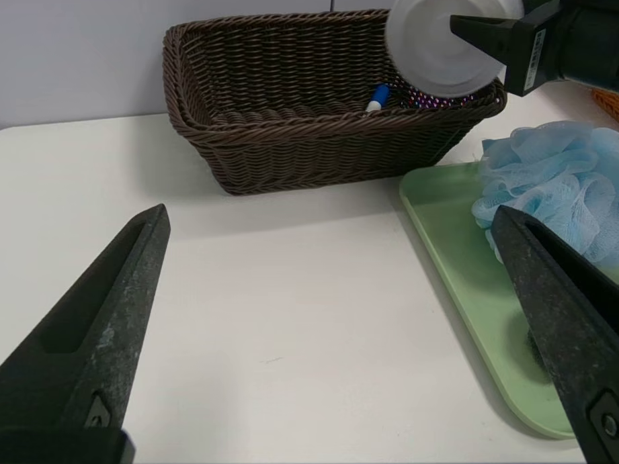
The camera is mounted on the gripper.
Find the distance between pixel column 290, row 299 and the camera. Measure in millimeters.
About 349 mm from the camera.

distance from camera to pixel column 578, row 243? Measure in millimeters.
Looks like 301 mm.

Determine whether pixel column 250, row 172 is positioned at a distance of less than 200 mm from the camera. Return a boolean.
False

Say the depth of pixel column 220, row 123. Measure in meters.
0.492 m, roughly.

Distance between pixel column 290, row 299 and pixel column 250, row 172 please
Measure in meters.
It comes to 0.122 m.

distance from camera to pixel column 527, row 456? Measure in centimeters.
Maybe 27.9 cm.

